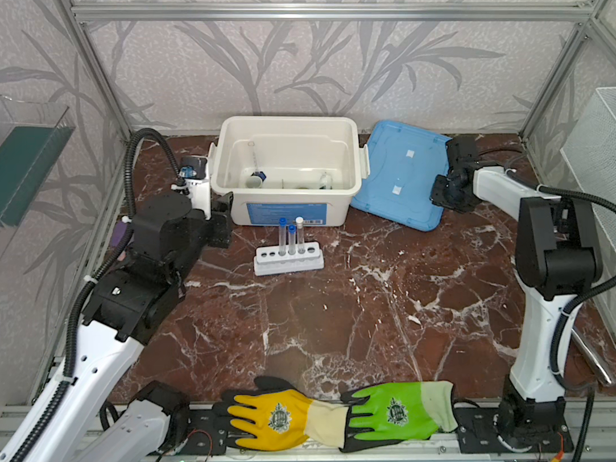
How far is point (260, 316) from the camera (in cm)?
90.0
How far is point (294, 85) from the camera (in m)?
1.170
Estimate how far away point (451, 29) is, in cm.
104.3
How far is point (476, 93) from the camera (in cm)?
119.4
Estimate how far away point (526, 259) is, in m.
0.598
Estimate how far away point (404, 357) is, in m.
0.844
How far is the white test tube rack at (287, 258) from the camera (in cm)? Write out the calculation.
Real size ≈ 15.9 cm
Opposite edges: (252, 261), (322, 256)
Size in pixels = √((322 − 252)² + (261 − 256)²) = 70 px
Focal length ≈ 420 px
Depth = focal length × real size / size in pixels = 420 × 15.9 / 70 = 95.4 cm
